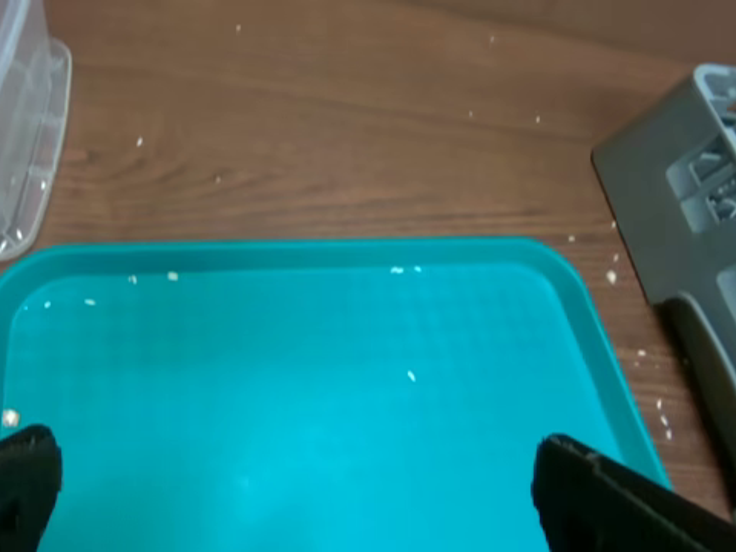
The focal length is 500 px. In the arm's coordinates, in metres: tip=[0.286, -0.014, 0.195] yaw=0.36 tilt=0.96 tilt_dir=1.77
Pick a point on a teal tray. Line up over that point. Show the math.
Teal tray: pixel (299, 396)
Where the gripper would land: (213, 509)
Offset right in the picture ≈ 0.047 m
Offset up in the picture ≈ 0.066 m
Picture right, in the arm's axes = (cos(yaw), sin(yaw)) = (cos(0.36), sin(0.36)) = (0.936, 0.352)
Picture up, in the arm's axes = (-sin(yaw), cos(yaw)) = (-0.352, 0.936)
Move = offset right × picture right + offset up × picture up = 0.047 × (0.936, 0.352) + 0.066 × (-0.352, 0.936) = (0.021, 0.078) m
New position = tip + move = (0.286, -0.014) + (0.021, 0.078) = (0.307, 0.064) m
Length of the move = √(0.021² + 0.078²) = 0.081 m
Lined up to begin with (within 0.02 m)? 0.081 ≥ 0.02, so no
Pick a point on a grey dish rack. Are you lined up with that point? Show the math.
Grey dish rack: pixel (690, 167)
Where the gripper would land: (213, 509)
Offset right in the picture ≈ 0.342 m
Offset up in the picture ≈ 0.243 m
Picture right, in the arm's axes = (cos(yaw), sin(yaw)) = (cos(0.36), sin(0.36)) = (0.936, 0.352)
Picture up, in the arm's axes = (-sin(yaw), cos(yaw)) = (-0.352, 0.936)
Move = offset right × picture right + offset up × picture up = 0.342 × (0.936, 0.352) + 0.243 × (-0.352, 0.936) = (0.235, 0.348) m
New position = tip + move = (0.286, -0.014) + (0.235, 0.348) = (0.521, 0.334) m
Length of the move = √(0.235² + 0.348²) = 0.420 m
Lined up (within 0.02 m)? 0.420 ≥ 0.02, so no
